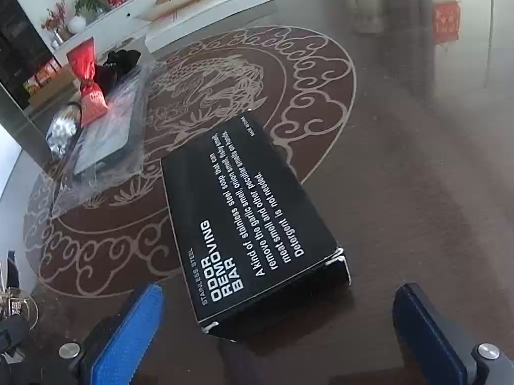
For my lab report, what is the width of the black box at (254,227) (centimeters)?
The black box at (254,227): about 5.9 centimeters.
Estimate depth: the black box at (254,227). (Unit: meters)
Looks like 0.121 meters.
